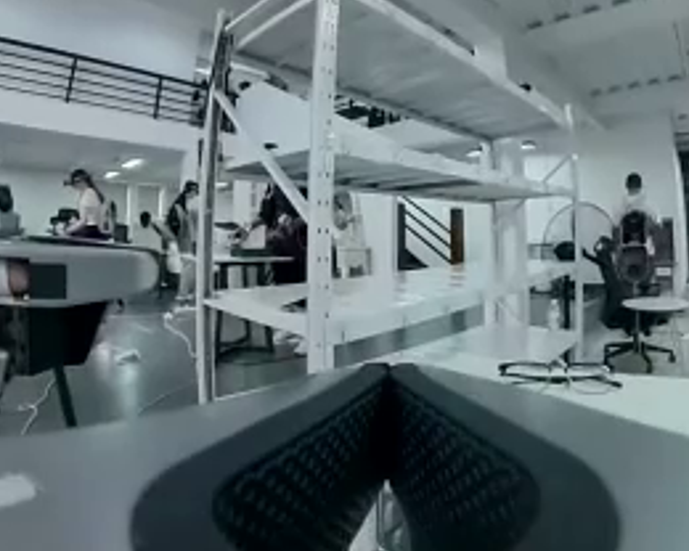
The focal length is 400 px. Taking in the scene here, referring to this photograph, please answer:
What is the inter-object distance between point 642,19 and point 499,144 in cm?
155.3

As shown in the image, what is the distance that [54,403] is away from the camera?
76.82 inches

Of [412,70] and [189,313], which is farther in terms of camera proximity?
[189,313]

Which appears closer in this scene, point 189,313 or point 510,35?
point 510,35

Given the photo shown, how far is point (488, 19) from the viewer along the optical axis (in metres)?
2.288

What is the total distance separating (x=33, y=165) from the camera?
582.2 centimetres

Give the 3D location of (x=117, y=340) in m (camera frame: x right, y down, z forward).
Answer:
(-1.875, 0.596, 3.260)

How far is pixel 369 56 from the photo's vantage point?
1245 mm

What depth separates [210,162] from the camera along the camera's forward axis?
1243 mm

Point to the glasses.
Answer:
(555, 372)

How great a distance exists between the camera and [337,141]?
34.13 inches

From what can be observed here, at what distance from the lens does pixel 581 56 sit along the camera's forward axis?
3.059m

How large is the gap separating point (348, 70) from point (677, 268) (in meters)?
5.206

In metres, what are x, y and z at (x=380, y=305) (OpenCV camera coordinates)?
(0.093, 0.082, 1.072)

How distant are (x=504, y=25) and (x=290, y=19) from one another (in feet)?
7.471

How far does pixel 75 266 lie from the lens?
208 millimetres

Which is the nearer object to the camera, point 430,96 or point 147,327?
point 430,96

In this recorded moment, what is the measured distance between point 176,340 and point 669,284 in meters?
5.656
